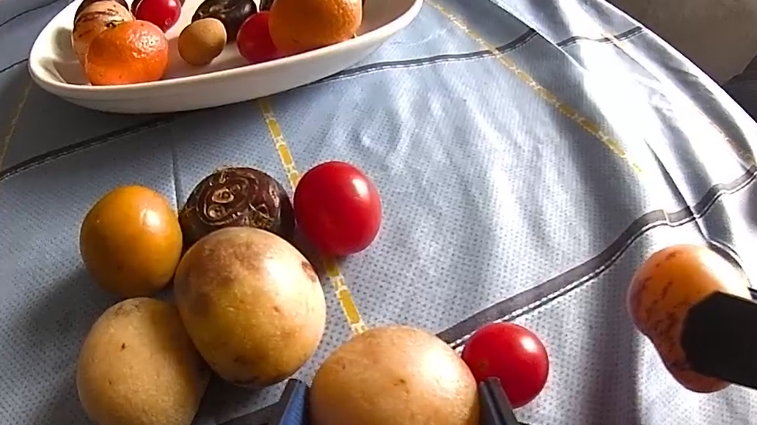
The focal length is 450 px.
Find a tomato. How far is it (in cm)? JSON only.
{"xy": [334, 202], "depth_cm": 14.6}
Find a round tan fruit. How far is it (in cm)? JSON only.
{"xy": [392, 401], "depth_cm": 10.4}
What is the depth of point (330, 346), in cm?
14.4
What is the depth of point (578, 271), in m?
0.17
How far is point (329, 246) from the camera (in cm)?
15.2
